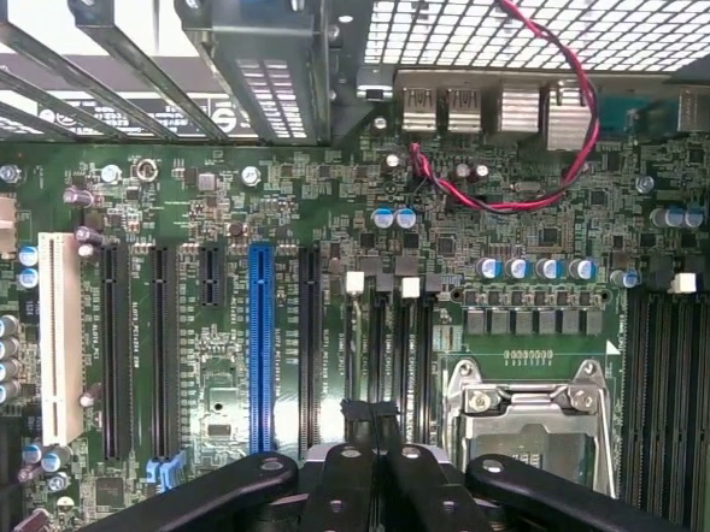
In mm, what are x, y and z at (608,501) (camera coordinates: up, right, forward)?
(-44, 47, 88)

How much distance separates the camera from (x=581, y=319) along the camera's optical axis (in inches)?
8.08

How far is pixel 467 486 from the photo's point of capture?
9.9 centimetres

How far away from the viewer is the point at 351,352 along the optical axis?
20.1 cm

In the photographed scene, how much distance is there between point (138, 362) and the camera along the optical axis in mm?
201

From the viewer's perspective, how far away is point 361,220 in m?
0.20

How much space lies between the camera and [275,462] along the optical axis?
0.329 feet

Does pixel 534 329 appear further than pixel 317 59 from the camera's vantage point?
Yes

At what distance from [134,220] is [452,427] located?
16.2 cm

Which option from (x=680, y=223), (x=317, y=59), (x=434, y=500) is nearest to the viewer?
(x=434, y=500)

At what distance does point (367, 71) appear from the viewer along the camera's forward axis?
167 mm

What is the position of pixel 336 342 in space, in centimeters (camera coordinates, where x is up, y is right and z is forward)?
(-3.3, -0.8, 20.4)

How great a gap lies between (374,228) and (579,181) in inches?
3.61

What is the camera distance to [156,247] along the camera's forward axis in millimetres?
195

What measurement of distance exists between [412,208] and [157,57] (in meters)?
0.12

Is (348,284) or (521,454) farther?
(521,454)

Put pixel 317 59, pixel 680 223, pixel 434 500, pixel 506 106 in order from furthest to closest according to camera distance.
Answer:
pixel 680 223, pixel 506 106, pixel 317 59, pixel 434 500

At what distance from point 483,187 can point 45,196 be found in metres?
0.18

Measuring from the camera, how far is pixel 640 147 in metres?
0.21

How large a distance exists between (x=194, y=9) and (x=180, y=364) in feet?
0.49

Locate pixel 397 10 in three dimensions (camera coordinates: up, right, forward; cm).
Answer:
(6.7, 1.1, 12.4)

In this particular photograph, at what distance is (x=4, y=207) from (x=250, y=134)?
10.4 cm

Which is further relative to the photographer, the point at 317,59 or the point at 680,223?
the point at 680,223
